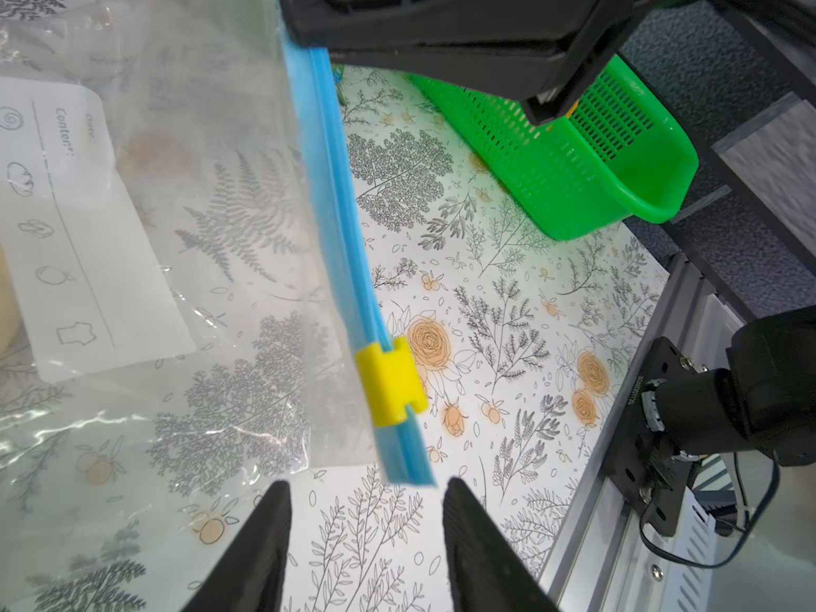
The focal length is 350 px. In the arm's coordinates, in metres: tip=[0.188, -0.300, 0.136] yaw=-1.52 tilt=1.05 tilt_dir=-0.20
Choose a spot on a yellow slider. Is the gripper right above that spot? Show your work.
Yellow slider: pixel (390, 381)
Where the gripper would land: (275, 506)
Error right in the picture ≈ -0.001 m
Error up in the picture ≈ 0.023 m
Picture right, in the arm's axes = (cos(yaw), sin(yaw)) = (cos(-1.52), sin(-1.52)) = (0.051, -0.999)
Picture up, in the arm's axes = (-sin(yaw), cos(yaw)) = (0.999, 0.051)
Move = error right * picture right + error up * picture up = -0.001 * (0.051, -0.999) + 0.023 * (0.999, 0.051) = (0.023, 0.002) m
Target = tip + move = (0.188, -0.300) + (0.023, 0.002) = (0.211, -0.298) m
Length of the move = sqrt(0.023^2 + 0.002^2) = 0.023 m
Lined up (within 0.02 m)? 0.023 >= 0.02, so no
